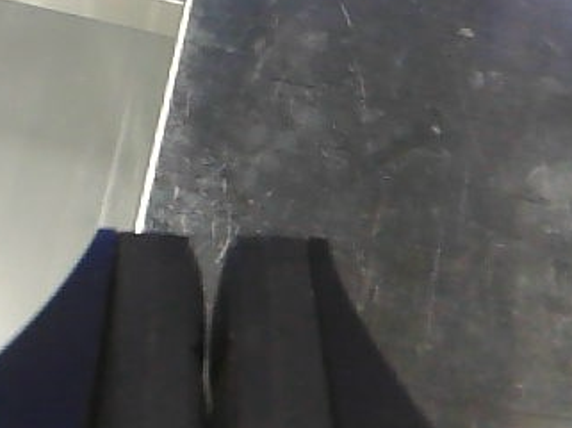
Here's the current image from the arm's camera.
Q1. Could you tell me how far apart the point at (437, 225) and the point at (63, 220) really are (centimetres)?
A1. Measured in 3D, the distance from the point at (437, 225) to the point at (63, 220) is 89.8 cm.

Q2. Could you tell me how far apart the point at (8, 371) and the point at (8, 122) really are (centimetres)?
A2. Measured in 3D, the distance from the point at (8, 371) to the point at (8, 122) is 111.9 cm.

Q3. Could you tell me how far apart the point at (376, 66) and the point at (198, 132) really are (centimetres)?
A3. Measured in 3D, the distance from the point at (376, 66) to the point at (198, 132) is 6.5 cm.

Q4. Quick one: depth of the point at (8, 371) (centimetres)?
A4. Measured from the camera, the point at (8, 371) is 8.5 cm away.

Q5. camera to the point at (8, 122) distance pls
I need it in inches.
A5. The point at (8, 122) appears at a camera distance of 45.0 in.

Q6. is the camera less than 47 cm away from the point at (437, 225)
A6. yes

